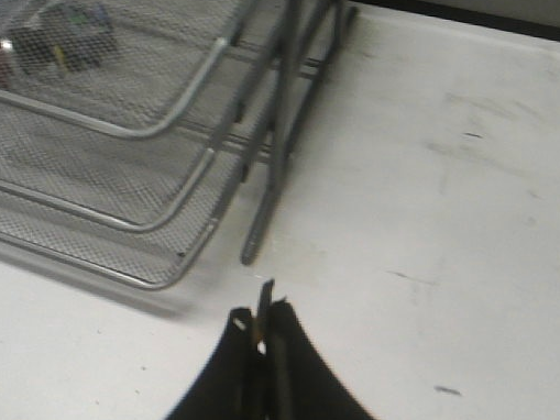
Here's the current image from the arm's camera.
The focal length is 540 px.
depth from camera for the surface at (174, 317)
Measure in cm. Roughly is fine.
Around 36 centimetres
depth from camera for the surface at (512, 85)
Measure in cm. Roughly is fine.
Around 48 centimetres
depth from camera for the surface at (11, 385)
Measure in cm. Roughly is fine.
Around 34 centimetres
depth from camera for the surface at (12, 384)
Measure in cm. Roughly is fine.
Around 34 centimetres
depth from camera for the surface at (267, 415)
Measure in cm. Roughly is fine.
Around 10 centimetres
